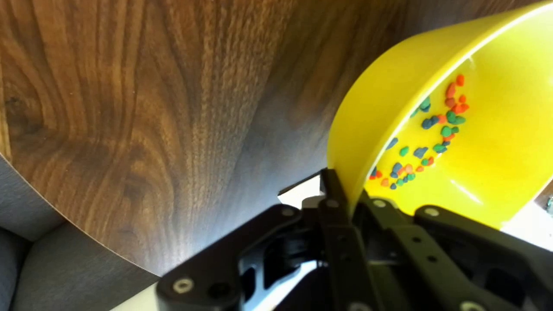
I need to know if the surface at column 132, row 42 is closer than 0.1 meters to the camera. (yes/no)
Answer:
no
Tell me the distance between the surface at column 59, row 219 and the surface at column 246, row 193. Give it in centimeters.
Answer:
around 104 centimeters
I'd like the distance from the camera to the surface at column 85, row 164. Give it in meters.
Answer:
around 0.21 meters
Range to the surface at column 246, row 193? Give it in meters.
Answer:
around 0.26 meters
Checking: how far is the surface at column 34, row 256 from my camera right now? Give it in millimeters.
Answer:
around 1007 millimeters
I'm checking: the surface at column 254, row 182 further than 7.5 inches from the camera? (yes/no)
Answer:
yes
